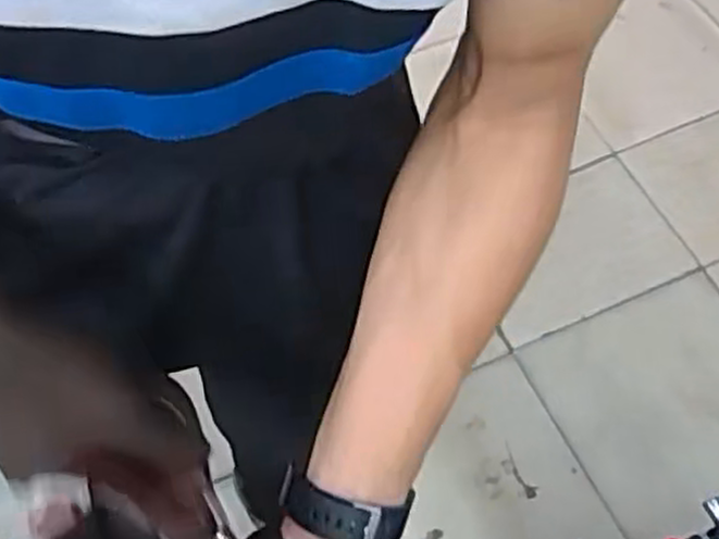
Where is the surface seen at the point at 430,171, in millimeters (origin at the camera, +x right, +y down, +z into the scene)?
(34, -46, 398)

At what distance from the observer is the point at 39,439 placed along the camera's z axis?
0.335 m

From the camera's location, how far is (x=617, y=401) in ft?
4.403

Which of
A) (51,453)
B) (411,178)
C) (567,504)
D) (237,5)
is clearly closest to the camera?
(237,5)

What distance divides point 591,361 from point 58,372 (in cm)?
116.3

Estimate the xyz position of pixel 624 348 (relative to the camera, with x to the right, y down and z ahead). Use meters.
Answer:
(0.454, 0.139, 1.393)

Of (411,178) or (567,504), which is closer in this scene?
(411,178)

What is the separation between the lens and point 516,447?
1279 millimetres

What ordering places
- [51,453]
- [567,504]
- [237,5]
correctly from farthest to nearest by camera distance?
[567,504] → [51,453] → [237,5]

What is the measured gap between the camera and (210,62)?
309 mm

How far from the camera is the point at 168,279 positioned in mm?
450

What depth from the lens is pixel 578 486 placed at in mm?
1246

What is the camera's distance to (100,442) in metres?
0.340

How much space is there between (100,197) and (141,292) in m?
0.069

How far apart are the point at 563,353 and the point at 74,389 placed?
1.135m

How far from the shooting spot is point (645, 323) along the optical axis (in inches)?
55.83

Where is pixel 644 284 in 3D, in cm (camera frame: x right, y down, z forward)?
(50.6, 3.1, 145.9)

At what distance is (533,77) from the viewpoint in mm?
362

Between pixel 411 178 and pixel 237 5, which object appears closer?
pixel 237 5

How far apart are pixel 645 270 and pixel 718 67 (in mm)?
530

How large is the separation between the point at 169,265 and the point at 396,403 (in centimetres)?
14.9

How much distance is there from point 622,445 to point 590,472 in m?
0.076
